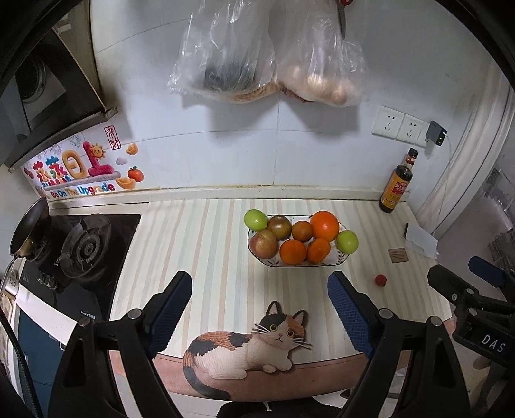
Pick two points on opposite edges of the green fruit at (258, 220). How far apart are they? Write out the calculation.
Actual size ≈ 5.7 cm
Opposite edges: (244, 220), (267, 220)
Size in pixels = 267 - 244 = 23 px
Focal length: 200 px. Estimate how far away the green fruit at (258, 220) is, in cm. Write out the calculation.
Depth = focal length × actual size / size in pixels = 200 × 5.7 / 23 = 49.6 cm
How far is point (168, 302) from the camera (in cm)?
8.3
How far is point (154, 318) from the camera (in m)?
0.070
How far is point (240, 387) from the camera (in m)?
0.286
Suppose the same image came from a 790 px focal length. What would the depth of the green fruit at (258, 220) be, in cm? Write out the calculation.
Depth = focal length × actual size / size in pixels = 790 × 5.7 / 23 = 195.8 cm
